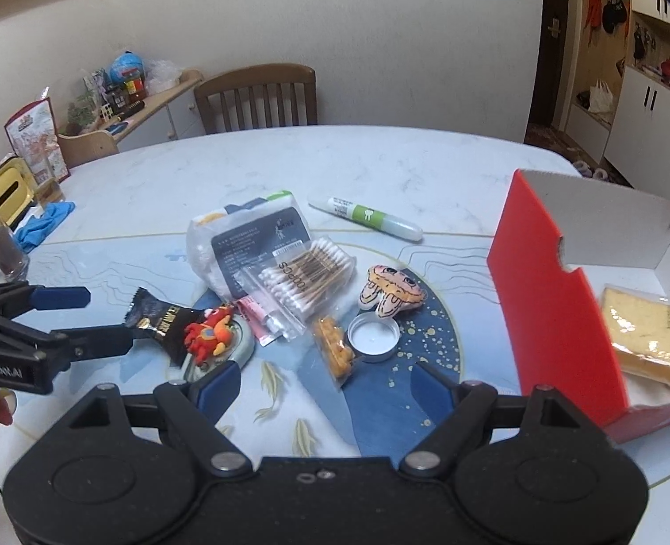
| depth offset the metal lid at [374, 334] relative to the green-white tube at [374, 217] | -9.0 centimetres |
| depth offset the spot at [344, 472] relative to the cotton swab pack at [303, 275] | -22.8 centimetres |
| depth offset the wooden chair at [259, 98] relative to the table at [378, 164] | 63.1 centimetres |
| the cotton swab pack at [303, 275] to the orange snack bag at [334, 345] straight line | 7.0 centimetres |
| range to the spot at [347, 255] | 30.3 centimetres |
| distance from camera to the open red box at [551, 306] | 18.7 centimetres |
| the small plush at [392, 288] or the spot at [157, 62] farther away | the spot at [157, 62] |
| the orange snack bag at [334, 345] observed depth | 24.2 centimetres |
